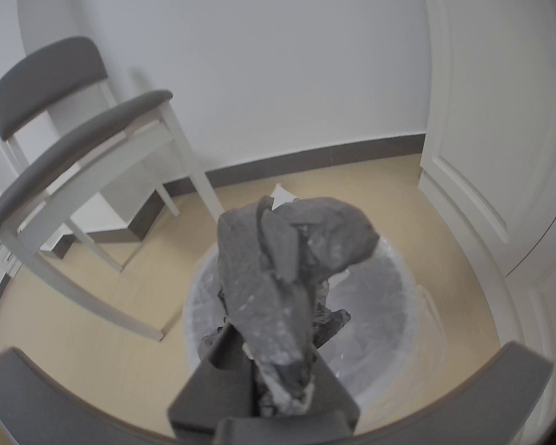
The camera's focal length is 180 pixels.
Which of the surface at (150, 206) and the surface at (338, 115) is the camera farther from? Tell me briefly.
The surface at (150, 206).

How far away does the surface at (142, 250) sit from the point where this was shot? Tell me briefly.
Maybe 60.2cm.

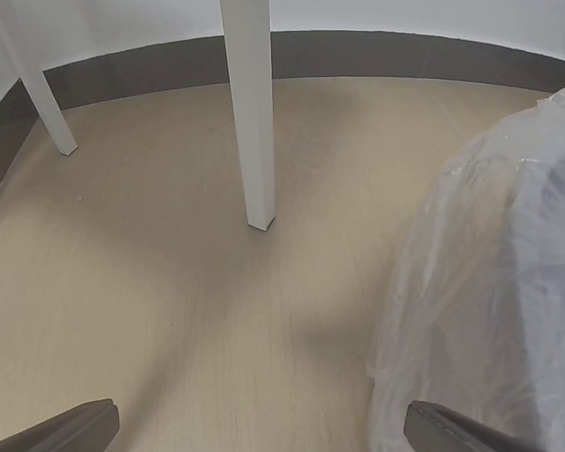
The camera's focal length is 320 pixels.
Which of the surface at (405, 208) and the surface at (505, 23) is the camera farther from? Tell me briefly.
The surface at (505, 23).

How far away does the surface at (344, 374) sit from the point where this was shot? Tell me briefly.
Maybe 28.5cm.

